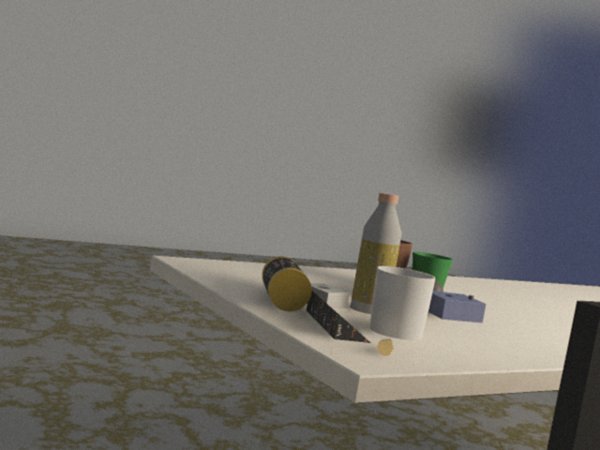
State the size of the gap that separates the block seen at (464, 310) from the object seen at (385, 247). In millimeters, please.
91 millimeters
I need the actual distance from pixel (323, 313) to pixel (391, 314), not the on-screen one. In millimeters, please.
89 millimeters
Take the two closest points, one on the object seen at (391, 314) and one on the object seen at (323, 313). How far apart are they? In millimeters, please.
24 millimeters
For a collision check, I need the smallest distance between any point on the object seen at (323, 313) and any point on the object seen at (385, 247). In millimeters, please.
53 millimeters
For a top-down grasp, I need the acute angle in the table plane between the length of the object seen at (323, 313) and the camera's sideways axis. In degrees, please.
77 deg
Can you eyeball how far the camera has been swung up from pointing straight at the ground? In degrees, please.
85 deg
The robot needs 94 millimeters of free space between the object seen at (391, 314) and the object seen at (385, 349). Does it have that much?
no
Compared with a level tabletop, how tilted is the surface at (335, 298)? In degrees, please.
90 deg
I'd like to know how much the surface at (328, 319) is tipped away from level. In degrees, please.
90 deg
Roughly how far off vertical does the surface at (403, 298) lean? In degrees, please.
2 deg
